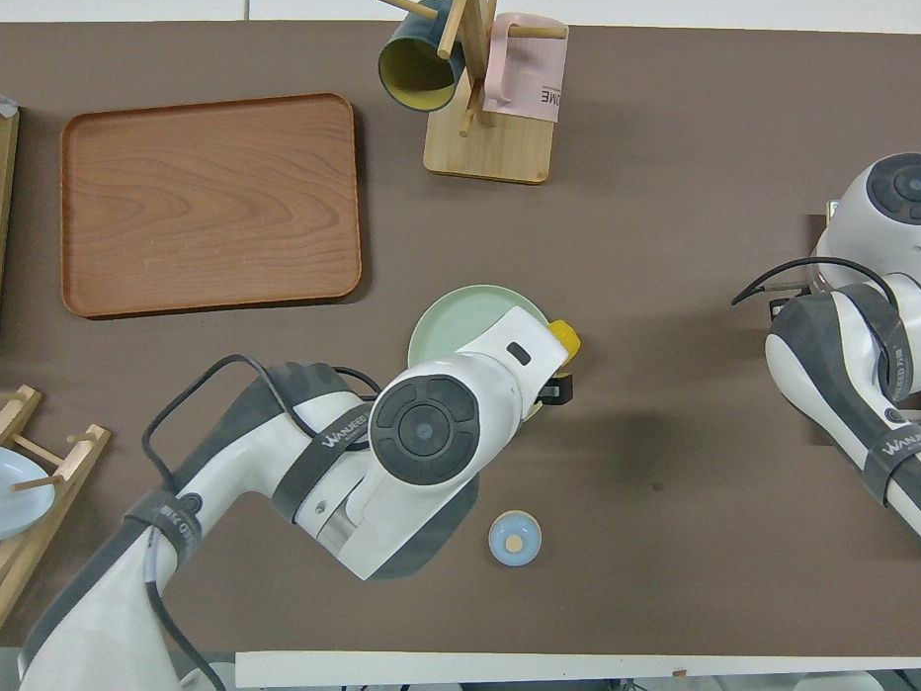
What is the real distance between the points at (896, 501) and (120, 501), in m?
0.852
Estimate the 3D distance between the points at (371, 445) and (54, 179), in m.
0.734
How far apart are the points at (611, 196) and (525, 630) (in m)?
0.553
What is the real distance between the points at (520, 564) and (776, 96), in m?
0.682
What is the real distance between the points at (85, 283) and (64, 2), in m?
0.380
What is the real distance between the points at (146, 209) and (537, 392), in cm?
61.6
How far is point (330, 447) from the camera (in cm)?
46.3
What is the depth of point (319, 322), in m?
0.849
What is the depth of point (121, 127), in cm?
87.4
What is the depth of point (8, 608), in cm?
81.0
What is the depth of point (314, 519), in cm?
46.3
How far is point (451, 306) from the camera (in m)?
0.853
